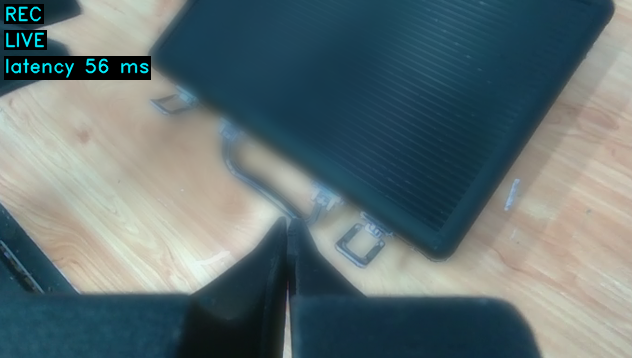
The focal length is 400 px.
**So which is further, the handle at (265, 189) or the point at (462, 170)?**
handle at (265, 189)

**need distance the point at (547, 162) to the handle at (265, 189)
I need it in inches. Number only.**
8.8

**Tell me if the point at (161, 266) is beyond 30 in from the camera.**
No.

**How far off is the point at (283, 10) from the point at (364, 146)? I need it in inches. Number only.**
5.3

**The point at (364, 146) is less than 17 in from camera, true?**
Yes.

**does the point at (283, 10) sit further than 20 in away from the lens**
No.

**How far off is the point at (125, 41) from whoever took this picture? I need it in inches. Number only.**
17.4

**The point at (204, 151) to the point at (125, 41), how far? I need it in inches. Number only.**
7.0

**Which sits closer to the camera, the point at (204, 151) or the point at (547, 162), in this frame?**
point at (547, 162)

